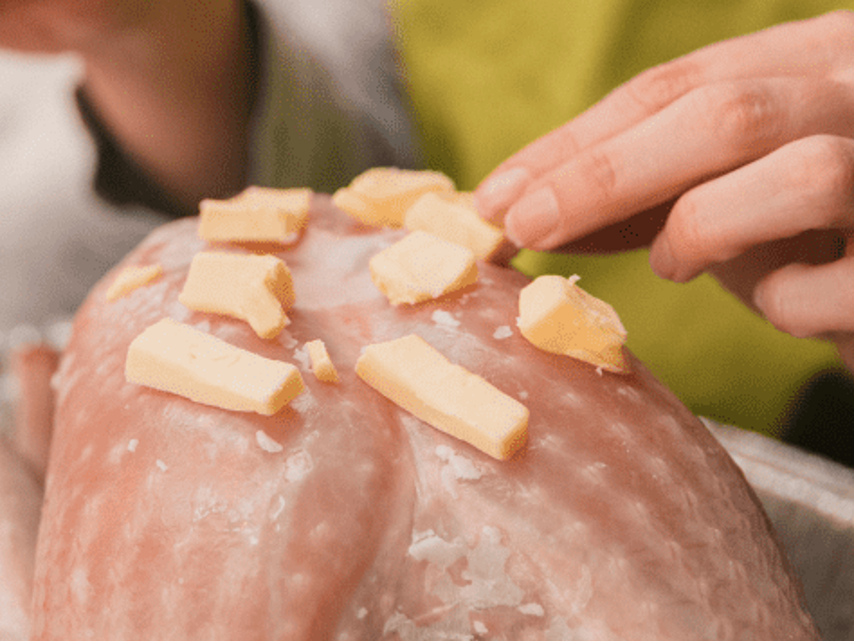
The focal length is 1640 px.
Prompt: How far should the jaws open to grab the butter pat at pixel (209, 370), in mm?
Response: 14mm

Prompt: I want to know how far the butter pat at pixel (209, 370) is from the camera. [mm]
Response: 335mm

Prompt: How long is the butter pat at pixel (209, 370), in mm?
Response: 36mm

